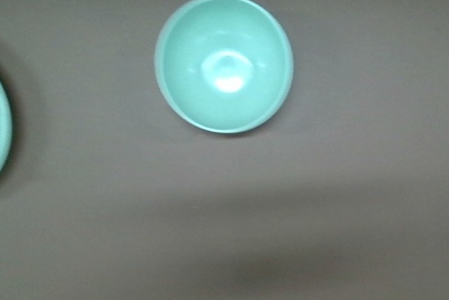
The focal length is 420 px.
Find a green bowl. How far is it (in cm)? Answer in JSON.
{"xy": [225, 59], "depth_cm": 46.0}
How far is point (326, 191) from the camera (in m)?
0.505
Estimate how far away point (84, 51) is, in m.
0.468
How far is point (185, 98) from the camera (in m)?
0.454
